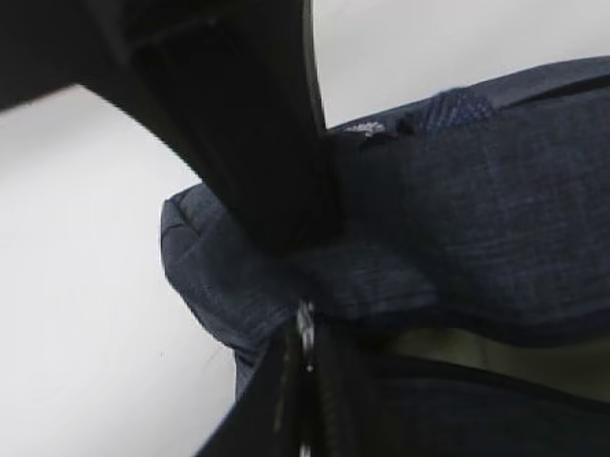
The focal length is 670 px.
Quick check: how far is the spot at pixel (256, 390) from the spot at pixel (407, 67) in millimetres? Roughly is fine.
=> about 378 mm
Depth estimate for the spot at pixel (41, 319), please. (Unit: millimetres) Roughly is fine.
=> about 365 mm
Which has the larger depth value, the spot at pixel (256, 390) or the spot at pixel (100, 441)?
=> the spot at pixel (100, 441)
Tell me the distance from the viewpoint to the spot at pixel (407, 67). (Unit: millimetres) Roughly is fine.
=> about 442 mm
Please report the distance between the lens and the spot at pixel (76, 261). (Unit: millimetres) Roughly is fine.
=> about 383 mm
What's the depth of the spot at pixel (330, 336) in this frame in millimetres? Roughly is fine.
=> about 114 mm
